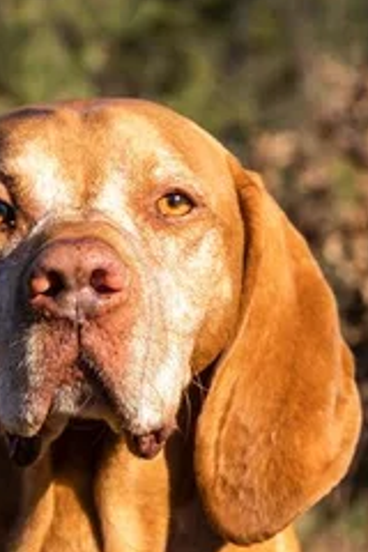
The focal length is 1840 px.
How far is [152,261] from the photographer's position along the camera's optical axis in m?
2.79

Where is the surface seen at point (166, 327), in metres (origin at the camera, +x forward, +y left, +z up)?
(2.74, 0.03, -0.08)

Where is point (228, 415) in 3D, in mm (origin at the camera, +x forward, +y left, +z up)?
(2908, -70, -218)

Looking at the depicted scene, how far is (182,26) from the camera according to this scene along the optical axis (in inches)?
1109

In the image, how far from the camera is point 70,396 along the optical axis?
8.63 ft

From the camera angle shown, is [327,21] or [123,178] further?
[327,21]

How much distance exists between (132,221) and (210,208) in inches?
6.2

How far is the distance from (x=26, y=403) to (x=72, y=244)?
250mm

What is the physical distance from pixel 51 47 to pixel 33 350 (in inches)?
362

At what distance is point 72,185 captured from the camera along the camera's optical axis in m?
2.85

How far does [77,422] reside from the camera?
294 cm

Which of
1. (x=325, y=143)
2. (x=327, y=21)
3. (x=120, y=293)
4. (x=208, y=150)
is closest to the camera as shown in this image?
(x=120, y=293)

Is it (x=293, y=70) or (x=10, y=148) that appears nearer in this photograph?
(x=10, y=148)

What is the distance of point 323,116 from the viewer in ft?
19.3

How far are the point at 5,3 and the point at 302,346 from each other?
10.2 m

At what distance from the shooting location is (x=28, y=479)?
9.78 ft

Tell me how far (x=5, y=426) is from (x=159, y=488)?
1.25 ft

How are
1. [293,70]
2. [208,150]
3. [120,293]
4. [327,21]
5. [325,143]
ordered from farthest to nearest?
[327,21] → [293,70] → [325,143] → [208,150] → [120,293]

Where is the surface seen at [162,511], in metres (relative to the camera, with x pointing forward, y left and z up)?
(2.97, 0.04, -0.38)

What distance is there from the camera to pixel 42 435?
9.04ft

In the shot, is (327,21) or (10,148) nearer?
(10,148)

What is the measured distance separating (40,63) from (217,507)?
29.0ft

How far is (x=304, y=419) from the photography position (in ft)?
9.60
